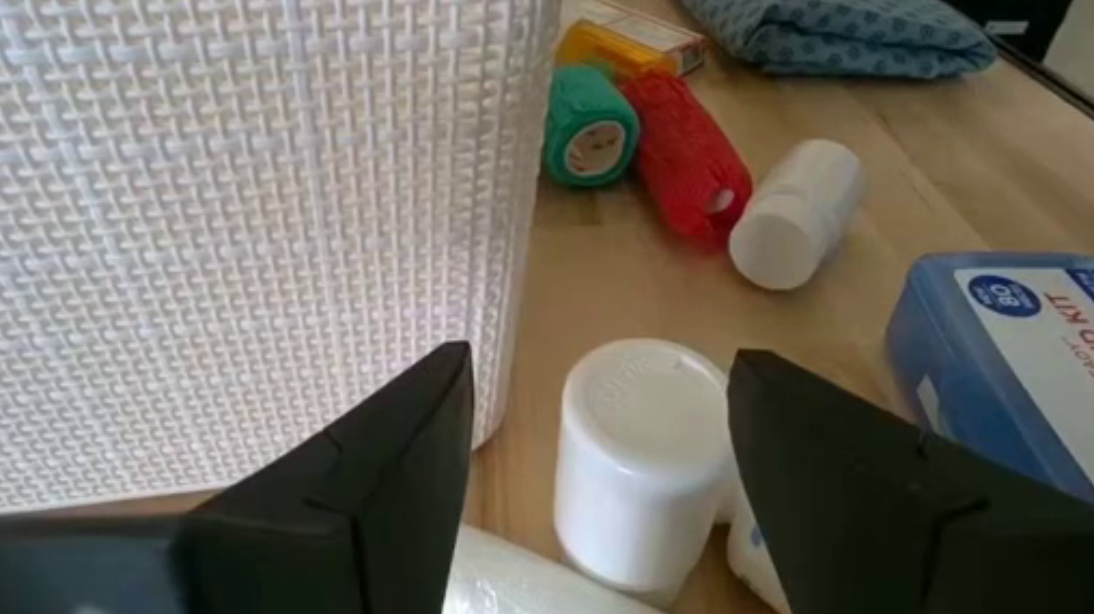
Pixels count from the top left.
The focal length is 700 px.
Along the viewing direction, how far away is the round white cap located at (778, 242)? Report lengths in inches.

Somewhere near 11.0 in.

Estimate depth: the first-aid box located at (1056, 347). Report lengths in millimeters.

The camera is 209 mm from the first-aid box located at (1056, 347).

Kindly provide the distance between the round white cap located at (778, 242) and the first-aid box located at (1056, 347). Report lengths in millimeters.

approx 99 mm

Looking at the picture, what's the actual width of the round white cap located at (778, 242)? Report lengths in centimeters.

About 3.6 cm across.

